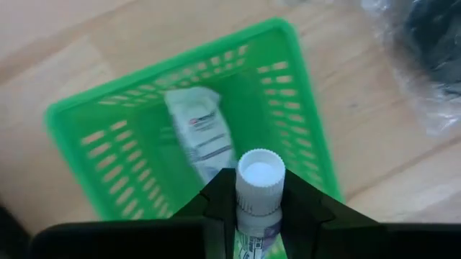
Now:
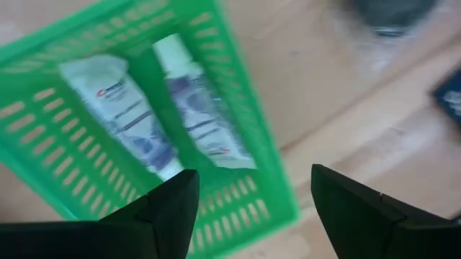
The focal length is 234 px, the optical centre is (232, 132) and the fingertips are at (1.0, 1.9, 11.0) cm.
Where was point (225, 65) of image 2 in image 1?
[293, 110]
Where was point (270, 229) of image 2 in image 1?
out of view
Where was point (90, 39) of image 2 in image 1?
[186, 74]
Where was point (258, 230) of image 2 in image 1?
out of view
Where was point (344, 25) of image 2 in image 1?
[408, 80]
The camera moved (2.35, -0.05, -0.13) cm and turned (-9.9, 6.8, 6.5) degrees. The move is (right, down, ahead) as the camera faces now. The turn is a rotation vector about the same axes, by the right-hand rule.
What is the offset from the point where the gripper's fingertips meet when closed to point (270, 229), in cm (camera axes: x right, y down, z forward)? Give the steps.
Same point in image 1: out of view, so can't triangulate
Depth ≈ 15.3 cm
Right of the camera = (x - centre x) · depth / focal length = (270 - 232) · 15.3 / 234 = 2.5 cm
Down from the camera = (y - centre y) · depth / focal length = (229 - 132) · 15.3 / 234 = 6.3 cm
Offset = (right, down, depth) - fingertips = (2.5, 6.3, 15.3) - (1.0, 1.9, 11.0) = (1.5, 4.4, 4.3) cm
Between the fingers? no
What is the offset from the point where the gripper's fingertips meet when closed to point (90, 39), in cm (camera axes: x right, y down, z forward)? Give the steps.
Same point in image 1: (186, 74)
Lens distortion: small
Without the rotation = (186, 74) rotated by (9.9, -6.8, -6.5) degrees = (143, 34)
Parallax in x = 143 - 90 = 53 px
Pixels from centre = 143 - 232 = -89 px
Depth = (focal length · move right - pixels from centre · move ahead) / parallax = (234 · 2.35 - (-89) · (-0.13)) / 53 = (549.9 - 11.57) / 53 = 538.33 / 53 = 10.2 cm
Right of the camera = (x - centre x) · depth / focal length = (90 - 232) · 10.2 / 234 = -6.2 cm
Down from the camera = (y - centre y) · depth / focal length = (39 - 132) · 10.2 / 234 = -4.1 cm
Offset = (right, down, depth) - fingertips = (-6.2, -4.1, 10.2) - (1.0, 1.9, 11.0) = (-7.2, -6.0, -0.8) cm
Between the fingers? no
